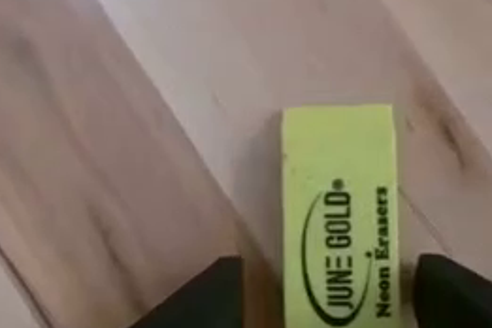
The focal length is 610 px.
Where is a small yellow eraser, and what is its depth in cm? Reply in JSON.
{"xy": [342, 249], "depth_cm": 10.1}
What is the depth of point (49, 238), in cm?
11.2
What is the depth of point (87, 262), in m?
0.112
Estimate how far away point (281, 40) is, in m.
0.110
